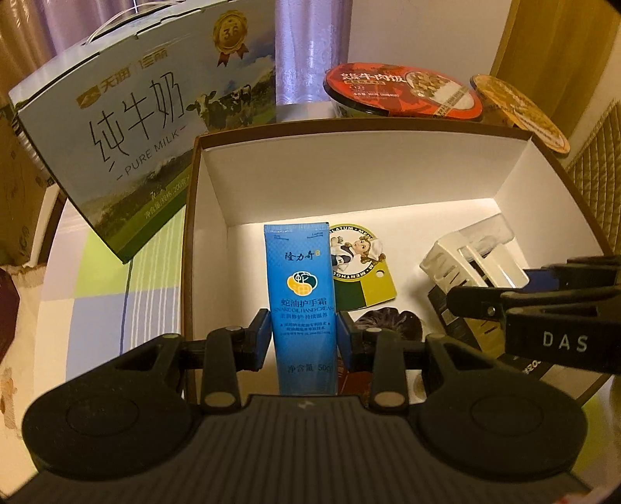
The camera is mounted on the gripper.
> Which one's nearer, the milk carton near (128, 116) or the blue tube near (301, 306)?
blue tube
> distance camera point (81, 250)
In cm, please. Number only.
27.1
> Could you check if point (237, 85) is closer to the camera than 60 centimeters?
yes
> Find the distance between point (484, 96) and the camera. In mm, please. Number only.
332
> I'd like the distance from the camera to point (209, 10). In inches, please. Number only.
7.0
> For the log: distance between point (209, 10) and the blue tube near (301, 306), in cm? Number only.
25.2
